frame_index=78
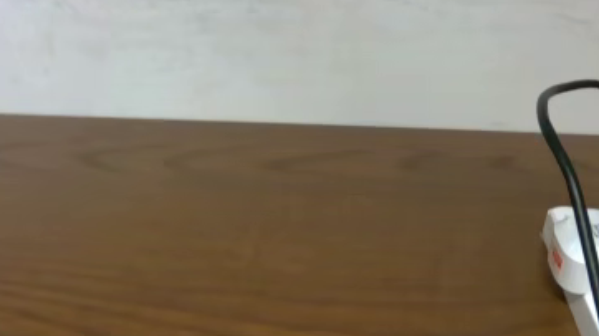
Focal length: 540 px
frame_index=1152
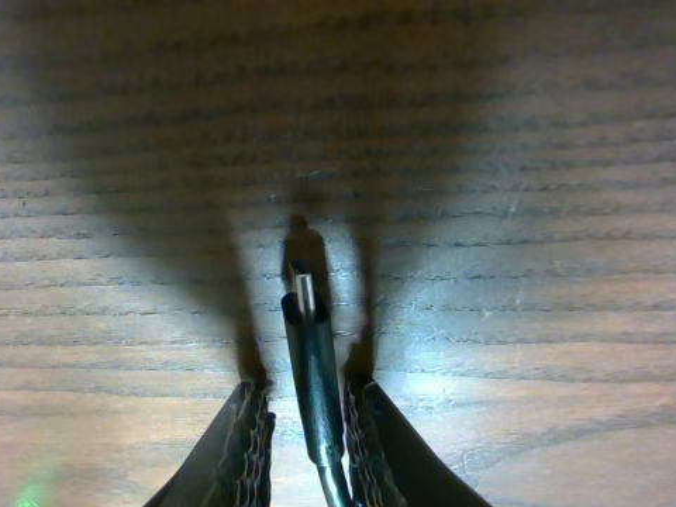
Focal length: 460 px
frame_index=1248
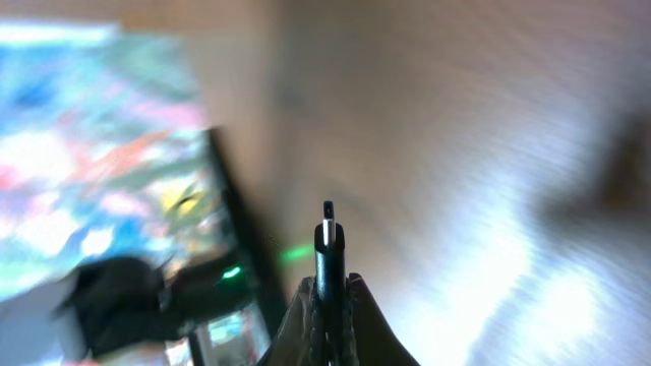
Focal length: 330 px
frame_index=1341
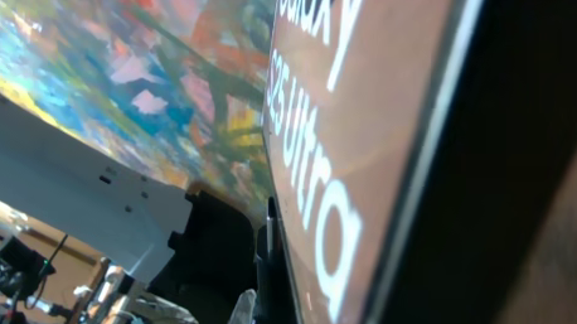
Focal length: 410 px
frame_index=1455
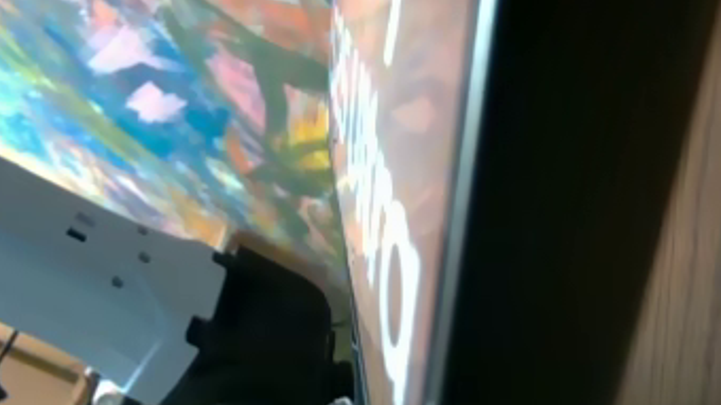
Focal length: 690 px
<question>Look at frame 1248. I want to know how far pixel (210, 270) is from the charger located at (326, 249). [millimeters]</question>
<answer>281</answer>
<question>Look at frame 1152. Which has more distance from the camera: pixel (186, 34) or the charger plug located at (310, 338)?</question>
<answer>charger plug located at (310, 338)</answer>
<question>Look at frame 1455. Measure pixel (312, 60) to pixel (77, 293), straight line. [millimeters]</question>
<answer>801</answer>
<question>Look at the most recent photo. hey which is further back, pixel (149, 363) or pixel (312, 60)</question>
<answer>pixel (312, 60)</answer>
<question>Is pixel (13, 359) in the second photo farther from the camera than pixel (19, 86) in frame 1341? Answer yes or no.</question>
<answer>No</answer>
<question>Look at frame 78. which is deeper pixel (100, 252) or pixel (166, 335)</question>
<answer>pixel (100, 252)</answer>
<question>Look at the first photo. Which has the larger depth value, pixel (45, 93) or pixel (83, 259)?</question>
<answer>pixel (45, 93)</answer>
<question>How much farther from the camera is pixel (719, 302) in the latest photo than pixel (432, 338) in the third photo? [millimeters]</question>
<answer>132</answer>
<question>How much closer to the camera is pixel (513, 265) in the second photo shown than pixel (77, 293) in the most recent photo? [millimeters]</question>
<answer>208</answer>
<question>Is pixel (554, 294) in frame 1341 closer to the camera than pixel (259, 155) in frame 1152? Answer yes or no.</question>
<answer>No</answer>
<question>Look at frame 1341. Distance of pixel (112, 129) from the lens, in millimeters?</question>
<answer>1444</answer>
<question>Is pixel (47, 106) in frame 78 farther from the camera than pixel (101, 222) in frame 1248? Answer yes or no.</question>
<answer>No</answer>
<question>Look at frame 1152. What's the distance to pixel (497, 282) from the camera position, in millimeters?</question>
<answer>77</answer>
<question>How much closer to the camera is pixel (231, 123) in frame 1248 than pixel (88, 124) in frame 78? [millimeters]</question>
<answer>278</answer>
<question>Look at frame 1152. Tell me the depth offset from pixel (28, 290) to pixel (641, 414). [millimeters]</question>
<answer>32</answer>
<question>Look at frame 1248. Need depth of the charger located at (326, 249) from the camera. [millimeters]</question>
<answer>81</answer>
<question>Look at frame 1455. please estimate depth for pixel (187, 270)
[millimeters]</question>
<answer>308</answer>
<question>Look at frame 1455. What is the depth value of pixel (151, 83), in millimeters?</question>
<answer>1219</answer>
